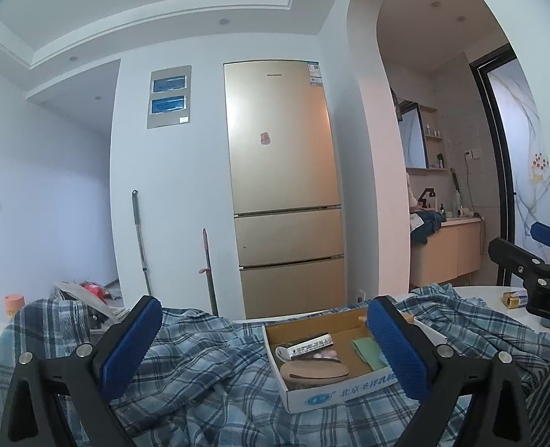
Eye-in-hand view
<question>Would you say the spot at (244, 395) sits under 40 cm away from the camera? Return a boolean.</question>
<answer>True</answer>
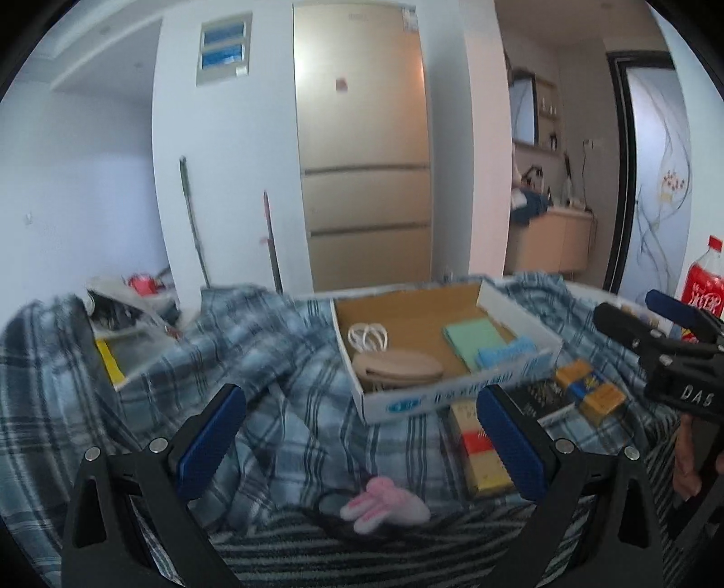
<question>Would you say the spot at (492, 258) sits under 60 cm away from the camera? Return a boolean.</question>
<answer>False</answer>
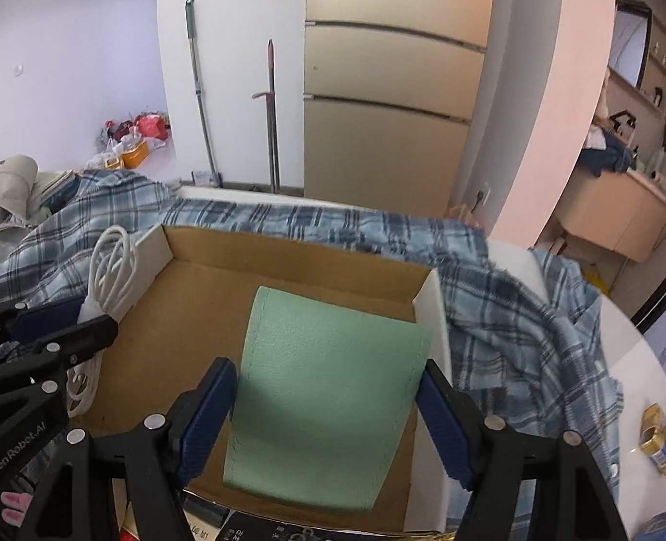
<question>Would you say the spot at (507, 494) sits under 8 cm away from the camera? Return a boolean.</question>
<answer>True</answer>
